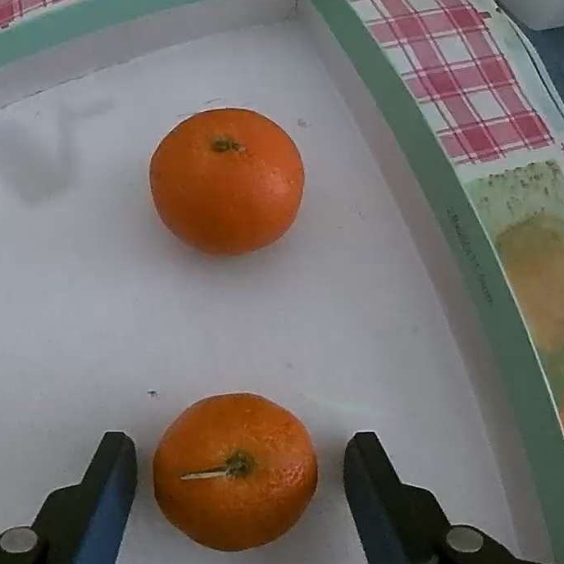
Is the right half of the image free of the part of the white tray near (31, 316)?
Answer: yes
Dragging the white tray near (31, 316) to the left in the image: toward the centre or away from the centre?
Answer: away from the centre
